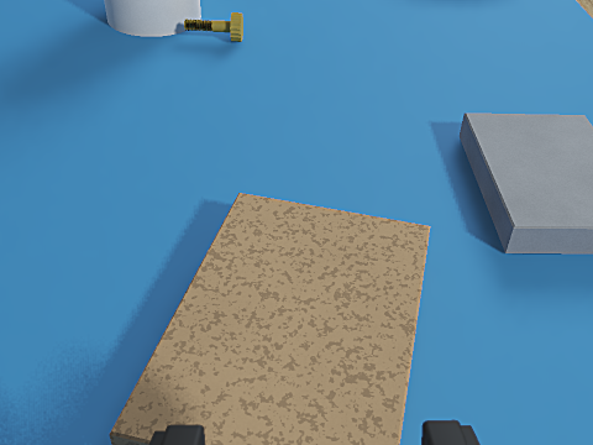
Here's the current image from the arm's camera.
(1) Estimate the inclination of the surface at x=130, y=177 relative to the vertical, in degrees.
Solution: 90
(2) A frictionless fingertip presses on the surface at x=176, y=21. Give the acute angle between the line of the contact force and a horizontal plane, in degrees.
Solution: 0
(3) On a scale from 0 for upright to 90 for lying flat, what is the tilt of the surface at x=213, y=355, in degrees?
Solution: 90
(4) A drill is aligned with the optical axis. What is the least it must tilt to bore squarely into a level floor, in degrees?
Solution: 50
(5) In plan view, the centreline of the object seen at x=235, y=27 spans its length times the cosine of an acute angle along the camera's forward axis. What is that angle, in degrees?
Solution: 89
